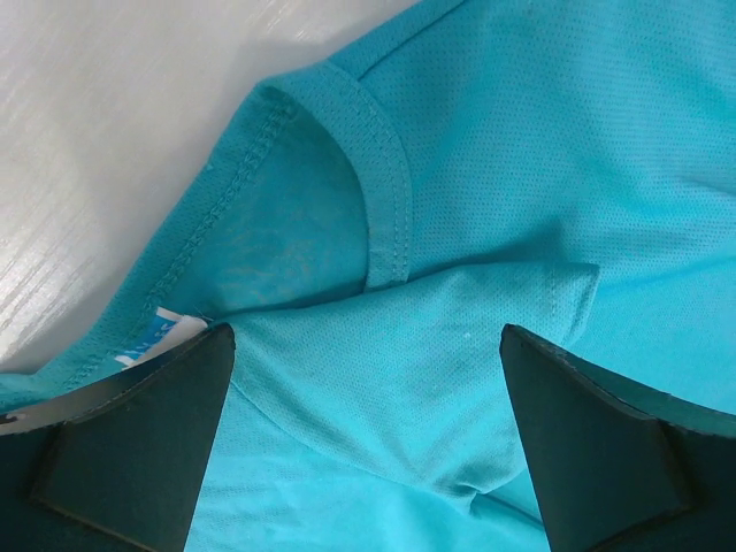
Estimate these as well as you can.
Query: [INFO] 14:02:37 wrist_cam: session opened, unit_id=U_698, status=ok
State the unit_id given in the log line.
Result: U_698
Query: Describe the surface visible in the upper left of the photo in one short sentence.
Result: It is a smooth, pale grey or whitish surface with a slight sheen.
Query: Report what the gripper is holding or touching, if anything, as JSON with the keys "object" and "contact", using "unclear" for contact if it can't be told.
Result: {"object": "turquoise fabric", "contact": "unclear"}
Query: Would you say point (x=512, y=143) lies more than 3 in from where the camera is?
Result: Yes
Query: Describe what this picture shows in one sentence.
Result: Two dark gripper fingers are positioned over a rumpled turquoise fabric item with stitched edges, lying on a pale surface.
